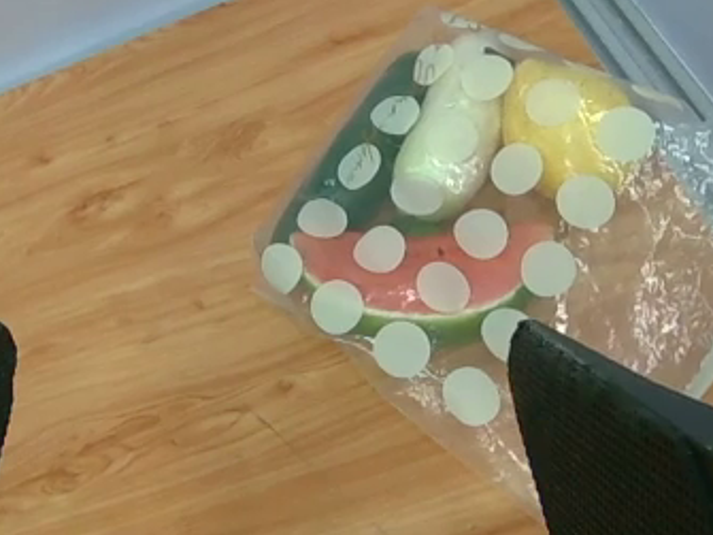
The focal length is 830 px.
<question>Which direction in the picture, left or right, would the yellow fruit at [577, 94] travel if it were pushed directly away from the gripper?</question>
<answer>Right.</answer>
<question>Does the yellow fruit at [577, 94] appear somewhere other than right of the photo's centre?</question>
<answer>No.</answer>
